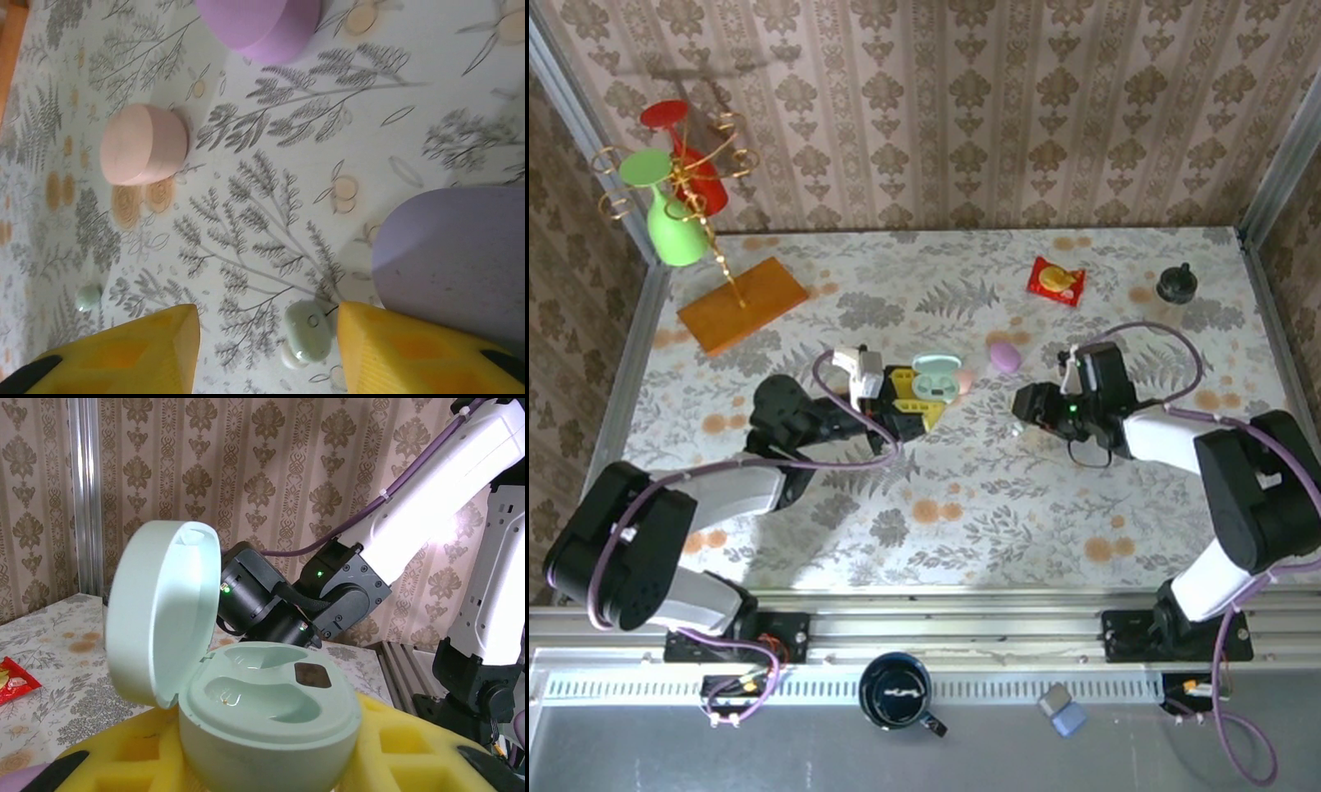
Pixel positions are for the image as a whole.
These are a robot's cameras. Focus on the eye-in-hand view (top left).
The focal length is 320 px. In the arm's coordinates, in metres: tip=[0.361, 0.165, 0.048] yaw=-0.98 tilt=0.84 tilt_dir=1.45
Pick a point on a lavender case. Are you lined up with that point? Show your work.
Lavender case: at (460, 254)
Spot straight below the gripper: (329, 295)
Gap right in the picture ~ 0.048 m
Gap up in the picture ~ 0.021 m
Picture right, in the arm's axes = (cos(yaw), sin(yaw)) = (cos(-0.98), sin(-0.98)) = (0.557, -0.830)
Picture up, in the arm's axes = (-sin(yaw), cos(yaw)) = (0.830, 0.557)
Move = gap right * picture right + gap up * picture up = 0.048 * (0.557, -0.830) + 0.021 * (0.830, 0.557) = (0.044, -0.028) m
New position = tip + move = (0.361, 0.165) + (0.044, -0.028) = (0.405, 0.137) m
Length of the move = sqrt(0.044**2 + (-0.028)**2) = 0.052 m
Lined up (within 0.02 m)? 0.052 >= 0.02, so no
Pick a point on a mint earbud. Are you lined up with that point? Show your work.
Mint earbud: at (307, 331)
Spot straight below the gripper: (329, 295)
Gap right in the picture ~ -0.003 m
Gap up in the picture ~ -0.010 m
Picture right, in the arm's axes = (cos(yaw), sin(yaw)) = (cos(-0.98), sin(-0.98)) = (0.557, -0.830)
Picture up, in the arm's axes = (-sin(yaw), cos(yaw)) = (0.830, 0.557)
Move = gap right * picture right + gap up * picture up = -0.003 * (0.557, -0.830) + (-0.010) * (0.830, 0.557) = (-0.010, -0.003) m
New position = tip + move = (0.361, 0.165) + (-0.010, -0.003) = (0.351, 0.162) m
Length of the move = sqrt((-0.010)**2 + (-0.003)**2) = 0.010 m
Lined up (within 0.02 m)? 0.010 < 0.02, so yes
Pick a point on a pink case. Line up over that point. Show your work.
Pink case: at (145, 143)
Spot straight below the gripper: (329, 295)
Gap right in the picture ~ -0.083 m
Gap up in the picture ~ 0.068 m
Picture right, in the arm's axes = (cos(yaw), sin(yaw)) = (cos(-0.98), sin(-0.98)) = (0.557, -0.830)
Picture up, in the arm's axes = (-sin(yaw), cos(yaw)) = (0.830, 0.557)
Move = gap right * picture right + gap up * picture up = -0.083 * (0.557, -0.830) + 0.068 * (0.830, 0.557) = (0.010, 0.107) m
New position = tip + move = (0.361, 0.165) + (0.010, 0.107) = (0.371, 0.272) m
Length of the move = sqrt(0.010**2 + 0.107**2) = 0.107 m
Lined up before the move (within 0.02 m)? 0.107 >= 0.02, so no
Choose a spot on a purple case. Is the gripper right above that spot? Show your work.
Purple case: at (258, 24)
Spot straight below the gripper: (329, 295)
Gap right in the picture ~ -0.008 m
Gap up in the picture ~ 0.096 m
Picture right, in the arm's axes = (cos(yaw), sin(yaw)) = (cos(-0.98), sin(-0.98)) = (0.557, -0.830)
Picture up, in the arm's axes = (-sin(yaw), cos(yaw)) = (0.830, 0.557)
Move = gap right * picture right + gap up * picture up = -0.008 * (0.557, -0.830) + 0.096 * (0.830, 0.557) = (0.075, 0.060) m
New position = tip + move = (0.361, 0.165) + (0.075, 0.060) = (0.436, 0.225) m
Length of the move = sqrt(0.075**2 + 0.060**2) = 0.096 m
Lined up (within 0.02 m)? 0.096 >= 0.02, so no
